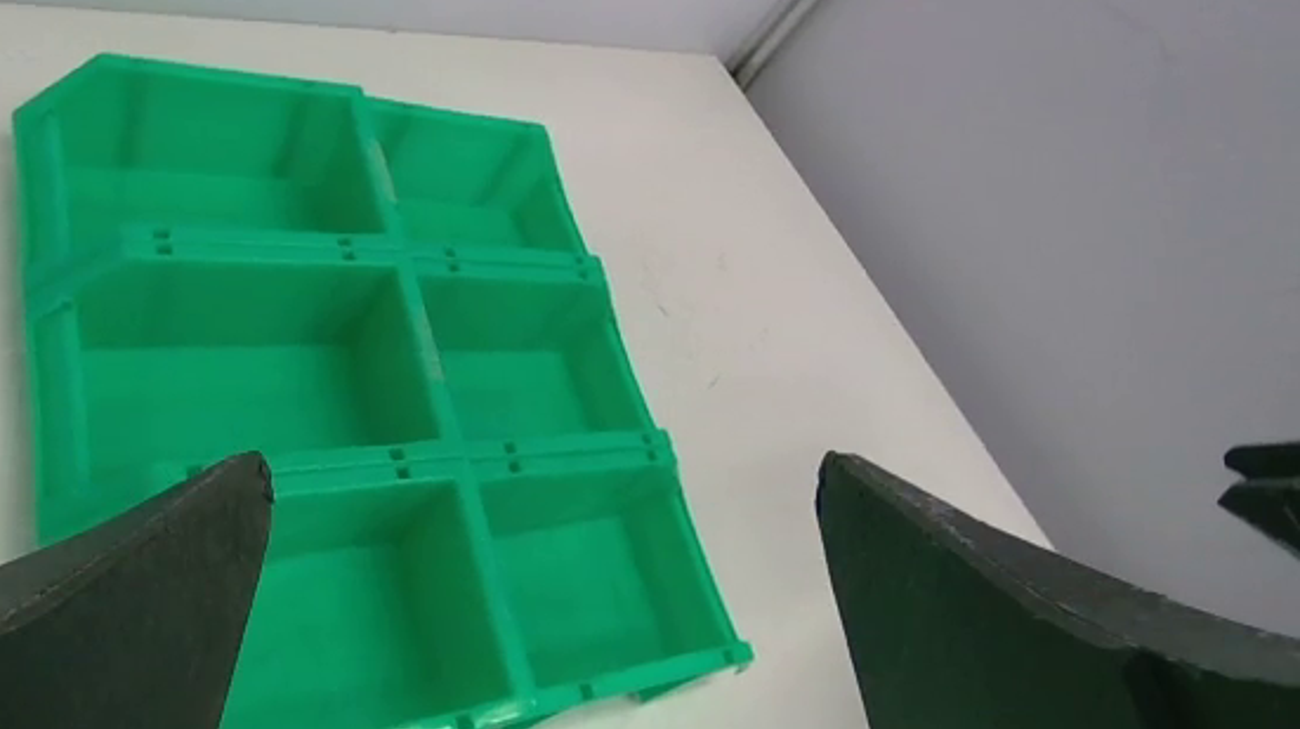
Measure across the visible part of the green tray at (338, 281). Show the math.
True span ≈ 33.5 cm
Edge pixels: (37, 510), (607, 288)
Apparent span = √((607 − 37)² + (510 − 288)²) = 612 px
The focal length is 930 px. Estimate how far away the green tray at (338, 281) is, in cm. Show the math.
Distance from the camera = focal length × true span / apparent span = 930 × 33.5 / 612 = 50.9 cm
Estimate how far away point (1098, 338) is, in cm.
78.9
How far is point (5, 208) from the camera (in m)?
0.482
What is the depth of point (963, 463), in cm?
79.7
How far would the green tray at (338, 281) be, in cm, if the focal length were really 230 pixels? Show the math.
Distance from the camera = focal length × true span / apparent span = 230 × 33.5 / 612 = 12.6 cm
